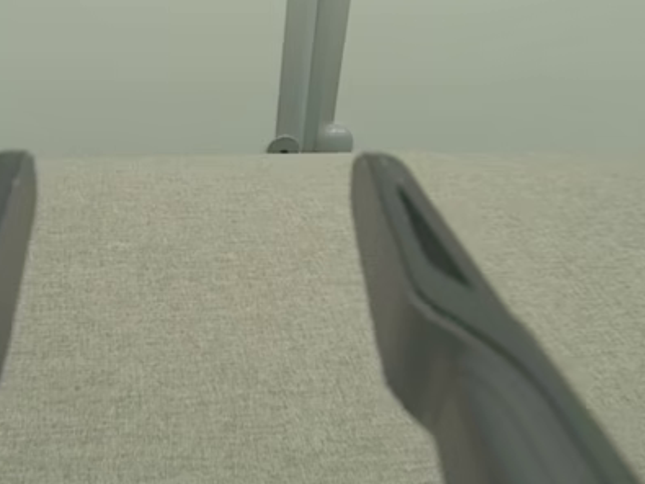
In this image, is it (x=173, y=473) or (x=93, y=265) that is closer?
(x=173, y=473)

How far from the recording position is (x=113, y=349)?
0.33 m

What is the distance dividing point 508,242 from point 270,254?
0.419 ft

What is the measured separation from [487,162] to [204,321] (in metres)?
0.27

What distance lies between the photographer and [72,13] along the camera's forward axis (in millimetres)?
723

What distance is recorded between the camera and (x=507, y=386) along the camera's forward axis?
0.08 metres

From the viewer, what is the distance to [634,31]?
0.91m

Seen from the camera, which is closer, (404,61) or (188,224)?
(188,224)

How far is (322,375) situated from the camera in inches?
13.11

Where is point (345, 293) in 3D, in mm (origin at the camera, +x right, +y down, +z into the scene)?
(10, 23, 380)

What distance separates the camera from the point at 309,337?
0.35 metres

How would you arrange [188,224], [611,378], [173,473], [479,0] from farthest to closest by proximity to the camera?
[479,0] > [188,224] > [611,378] > [173,473]

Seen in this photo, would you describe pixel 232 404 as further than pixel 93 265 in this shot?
No

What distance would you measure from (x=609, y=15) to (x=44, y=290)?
0.74 m

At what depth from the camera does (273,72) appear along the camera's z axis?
81.4 cm

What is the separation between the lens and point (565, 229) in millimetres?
462

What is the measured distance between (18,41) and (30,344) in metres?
0.49

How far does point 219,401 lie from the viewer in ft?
1.02

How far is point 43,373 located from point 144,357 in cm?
4.1

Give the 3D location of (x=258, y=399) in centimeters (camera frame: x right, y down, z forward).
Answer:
(-2.5, 5.9, 31.5)

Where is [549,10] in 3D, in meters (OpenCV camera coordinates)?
(0.237, -0.245, 0.872)

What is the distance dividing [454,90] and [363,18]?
13.7 cm

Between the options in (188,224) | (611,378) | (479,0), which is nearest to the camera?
(611,378)
